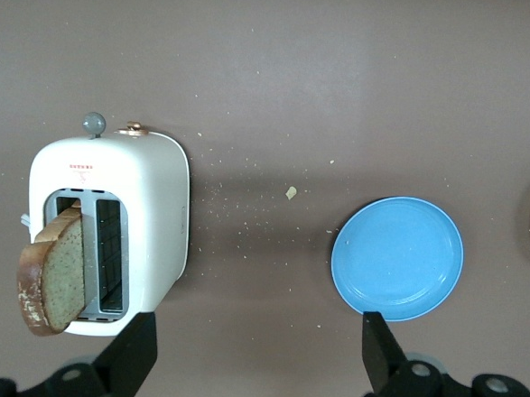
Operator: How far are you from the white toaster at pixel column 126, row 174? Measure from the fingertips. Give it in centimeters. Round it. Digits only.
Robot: 25
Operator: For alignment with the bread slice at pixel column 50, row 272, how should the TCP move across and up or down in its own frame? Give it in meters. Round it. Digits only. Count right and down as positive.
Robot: -0.20, 0.03
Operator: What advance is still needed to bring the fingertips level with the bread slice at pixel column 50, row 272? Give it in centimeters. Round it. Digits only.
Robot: 15
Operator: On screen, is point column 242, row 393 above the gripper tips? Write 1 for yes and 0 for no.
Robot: 0
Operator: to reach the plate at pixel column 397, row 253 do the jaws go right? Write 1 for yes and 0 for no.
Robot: 1
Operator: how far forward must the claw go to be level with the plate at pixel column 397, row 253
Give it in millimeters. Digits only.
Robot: 365
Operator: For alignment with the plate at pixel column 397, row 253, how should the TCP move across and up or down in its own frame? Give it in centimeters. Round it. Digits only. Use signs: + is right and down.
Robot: 19, 7
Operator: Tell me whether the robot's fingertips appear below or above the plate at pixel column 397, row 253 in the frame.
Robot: below
